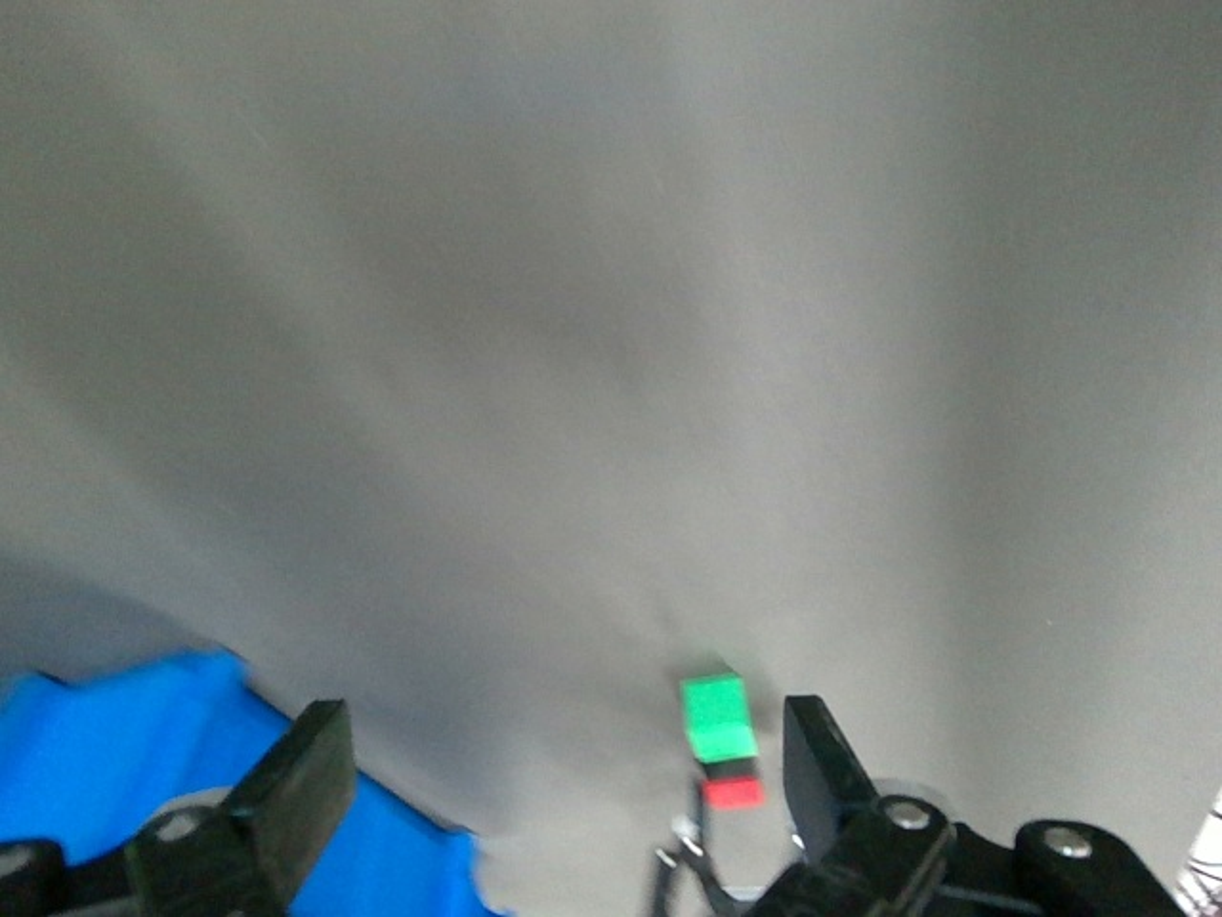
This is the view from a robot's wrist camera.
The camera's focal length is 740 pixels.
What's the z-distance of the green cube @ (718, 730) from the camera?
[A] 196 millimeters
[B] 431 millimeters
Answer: B
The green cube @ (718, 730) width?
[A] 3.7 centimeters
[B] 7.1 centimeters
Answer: A
